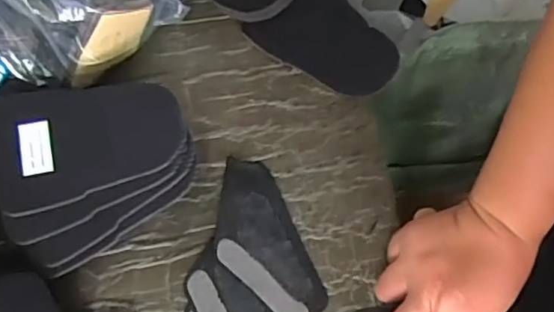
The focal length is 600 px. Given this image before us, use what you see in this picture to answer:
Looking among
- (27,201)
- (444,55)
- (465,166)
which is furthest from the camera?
(465,166)

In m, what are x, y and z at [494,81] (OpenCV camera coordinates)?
(0.274, -0.095, 0.735)

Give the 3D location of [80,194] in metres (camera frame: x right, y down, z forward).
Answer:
(-0.142, 0.028, 0.443)

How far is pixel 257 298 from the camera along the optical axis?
0.44 m

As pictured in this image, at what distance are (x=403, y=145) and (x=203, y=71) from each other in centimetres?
36.0

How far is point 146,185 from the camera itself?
45.2cm

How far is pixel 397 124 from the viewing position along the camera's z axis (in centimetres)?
75.7

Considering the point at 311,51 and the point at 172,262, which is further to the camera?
the point at 311,51

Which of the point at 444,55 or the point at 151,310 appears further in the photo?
the point at 444,55

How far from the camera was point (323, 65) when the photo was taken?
523 millimetres

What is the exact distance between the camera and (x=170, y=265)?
471mm

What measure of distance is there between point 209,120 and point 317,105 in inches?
3.72

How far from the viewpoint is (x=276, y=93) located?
528 millimetres

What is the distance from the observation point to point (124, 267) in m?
0.47

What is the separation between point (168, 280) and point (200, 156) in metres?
0.11

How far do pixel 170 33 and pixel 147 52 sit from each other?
28mm

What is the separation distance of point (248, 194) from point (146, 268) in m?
0.10

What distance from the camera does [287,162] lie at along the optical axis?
0.50 metres

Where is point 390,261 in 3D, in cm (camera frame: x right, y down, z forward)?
(8.5, 7.9, 43.9)

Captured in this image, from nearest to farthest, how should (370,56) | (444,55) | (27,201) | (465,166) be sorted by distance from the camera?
(27,201) < (370,56) < (444,55) < (465,166)

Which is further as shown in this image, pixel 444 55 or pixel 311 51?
pixel 444 55

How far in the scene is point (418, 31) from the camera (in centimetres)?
65.0

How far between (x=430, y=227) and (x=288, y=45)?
0.21m
